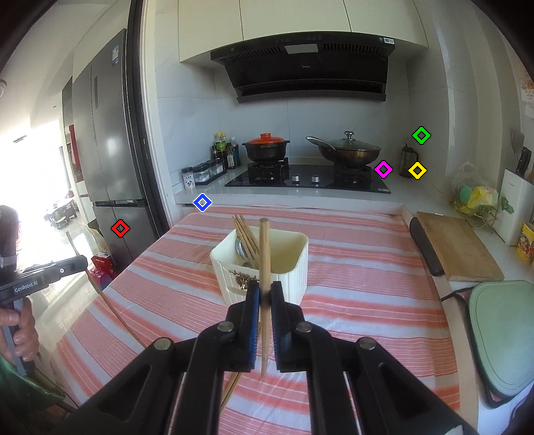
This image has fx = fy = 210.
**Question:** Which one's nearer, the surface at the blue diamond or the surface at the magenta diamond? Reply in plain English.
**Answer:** I'd say the surface at the blue diamond.

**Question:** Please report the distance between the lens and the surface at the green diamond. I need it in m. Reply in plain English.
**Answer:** 0.754m, roughly.

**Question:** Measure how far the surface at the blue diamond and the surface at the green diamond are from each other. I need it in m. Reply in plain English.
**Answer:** Best guess: 1.181m.

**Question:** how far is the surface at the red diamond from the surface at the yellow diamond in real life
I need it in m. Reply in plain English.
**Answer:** I'd say 1.901m.

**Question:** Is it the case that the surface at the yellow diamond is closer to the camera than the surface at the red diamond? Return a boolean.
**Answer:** true

